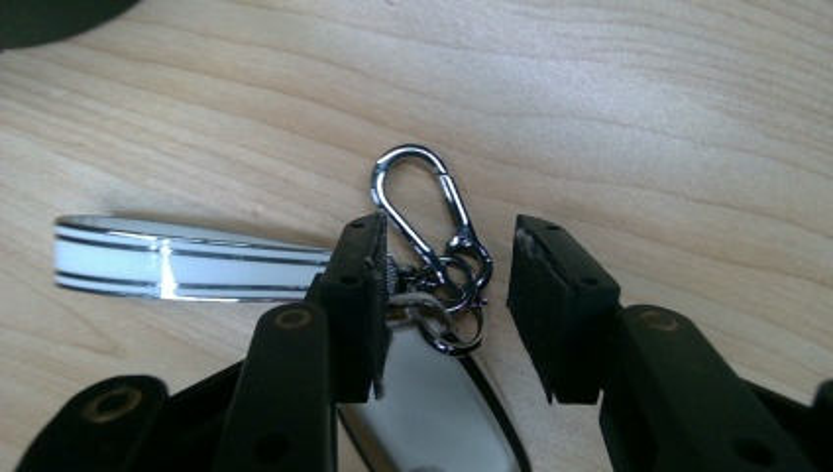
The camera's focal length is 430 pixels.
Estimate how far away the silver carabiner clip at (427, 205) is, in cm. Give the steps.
Real size ~ 4.6 cm
Opposite edges: (386, 153), (488, 281)
Size in pixels = sqrt((488 - 386)**2 + (281 - 153)**2) = 164 px
Distance from the camera = focal length * real size / size in pixels = 430 * 4.6 / 164 = 12.1 cm
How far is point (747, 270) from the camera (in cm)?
12.3
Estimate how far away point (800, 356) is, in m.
0.126
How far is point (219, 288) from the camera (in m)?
0.108
